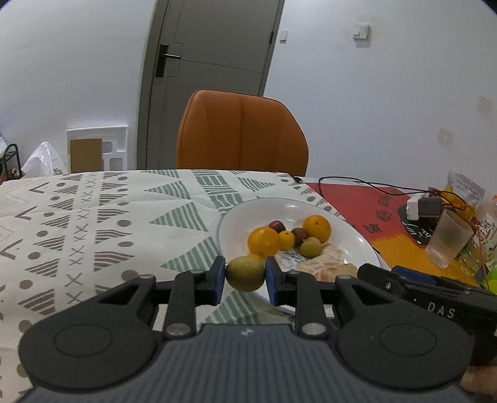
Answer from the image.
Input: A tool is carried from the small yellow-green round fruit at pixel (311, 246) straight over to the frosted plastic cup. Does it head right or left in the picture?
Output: right
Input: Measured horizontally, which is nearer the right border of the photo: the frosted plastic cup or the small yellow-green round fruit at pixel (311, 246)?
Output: the frosted plastic cup
